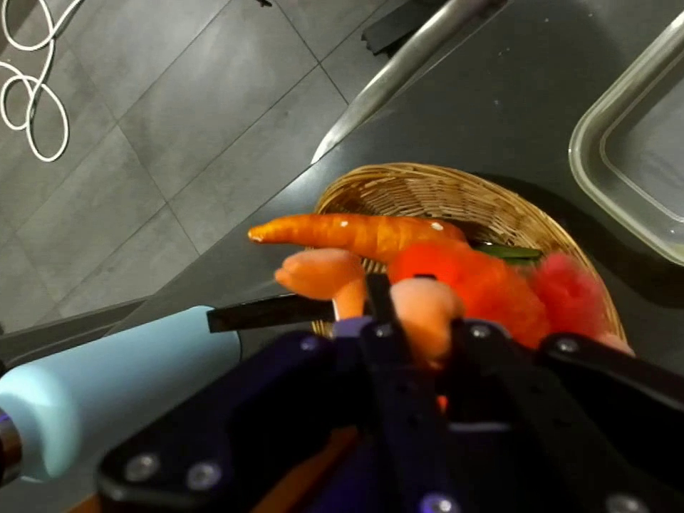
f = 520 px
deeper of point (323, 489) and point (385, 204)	Point (385, 204).
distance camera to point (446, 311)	0.144 m.
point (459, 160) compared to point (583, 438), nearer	Point (583, 438).
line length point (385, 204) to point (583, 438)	0.282 m.
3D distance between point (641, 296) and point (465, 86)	0.185 m.
